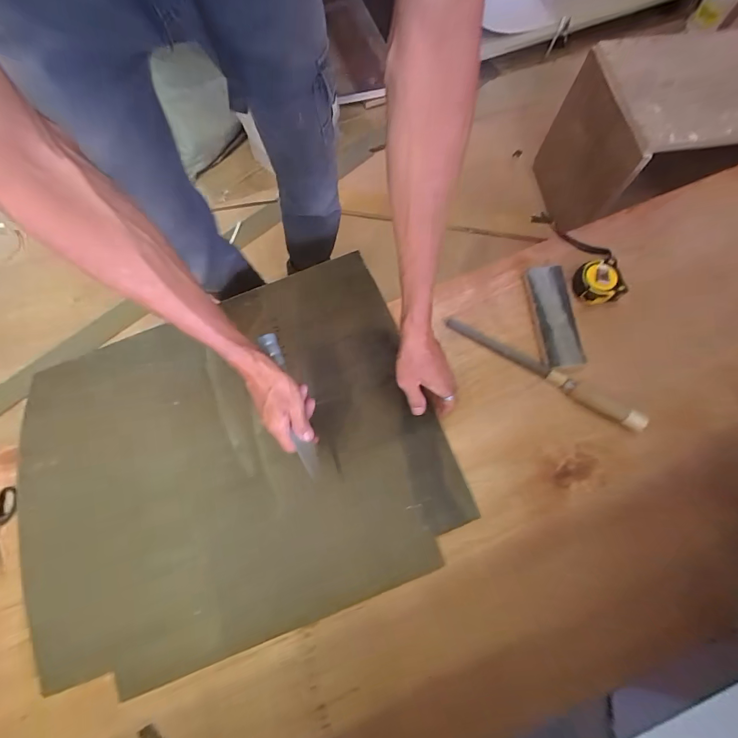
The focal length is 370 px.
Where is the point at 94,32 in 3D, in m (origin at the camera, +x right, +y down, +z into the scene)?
(-0.275, -0.337, 0.372)

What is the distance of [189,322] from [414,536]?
40.5 centimetres

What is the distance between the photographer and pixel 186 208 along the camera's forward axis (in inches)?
21.44

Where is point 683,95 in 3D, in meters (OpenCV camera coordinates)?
(0.634, -0.552, 0.749)

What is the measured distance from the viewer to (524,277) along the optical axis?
25.83 inches

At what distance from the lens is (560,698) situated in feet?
1.431

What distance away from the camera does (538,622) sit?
48.0cm

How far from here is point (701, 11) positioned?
3.293 feet

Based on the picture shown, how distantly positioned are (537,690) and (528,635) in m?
0.054

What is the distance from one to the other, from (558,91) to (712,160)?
0.790 meters

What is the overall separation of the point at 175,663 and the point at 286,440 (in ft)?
1.130

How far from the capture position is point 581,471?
1.902 feet

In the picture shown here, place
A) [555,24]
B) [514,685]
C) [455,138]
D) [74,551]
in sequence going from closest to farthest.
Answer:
[455,138] → [514,685] → [74,551] → [555,24]

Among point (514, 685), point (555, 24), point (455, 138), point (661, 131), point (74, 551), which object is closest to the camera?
point (455, 138)

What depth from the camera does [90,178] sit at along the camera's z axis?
0.289 meters

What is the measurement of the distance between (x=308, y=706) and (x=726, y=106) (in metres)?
1.225

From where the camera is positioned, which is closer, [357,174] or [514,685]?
[514,685]

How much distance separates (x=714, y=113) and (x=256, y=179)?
3.852 ft

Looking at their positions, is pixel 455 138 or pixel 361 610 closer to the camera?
pixel 455 138

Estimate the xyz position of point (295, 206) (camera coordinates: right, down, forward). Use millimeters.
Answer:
(-139, -308, 701)

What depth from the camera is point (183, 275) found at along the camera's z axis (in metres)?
0.360

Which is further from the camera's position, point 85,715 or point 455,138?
point 85,715

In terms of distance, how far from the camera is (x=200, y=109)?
1.082 m
